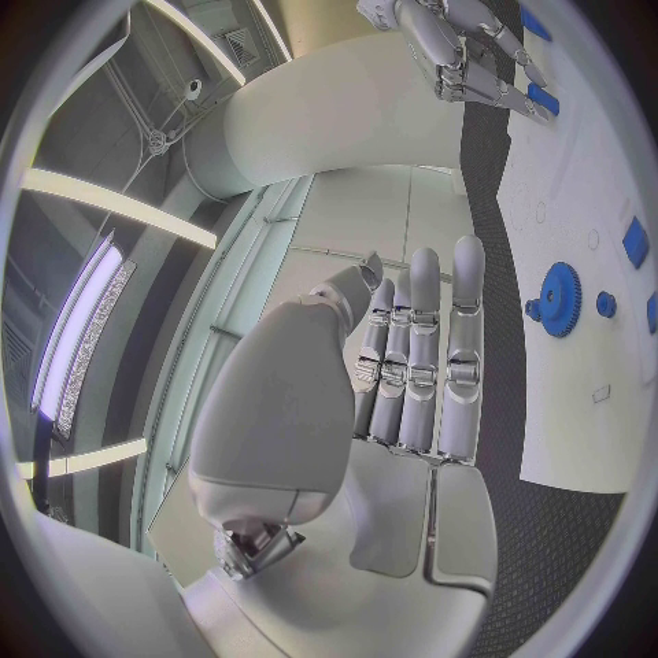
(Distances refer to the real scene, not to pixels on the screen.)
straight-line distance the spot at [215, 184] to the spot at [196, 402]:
180cm
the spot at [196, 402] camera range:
158cm
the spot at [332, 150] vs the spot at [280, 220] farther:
the spot at [280, 220]
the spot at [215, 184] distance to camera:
146cm
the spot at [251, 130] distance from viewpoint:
100cm
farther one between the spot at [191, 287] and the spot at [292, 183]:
the spot at [292, 183]
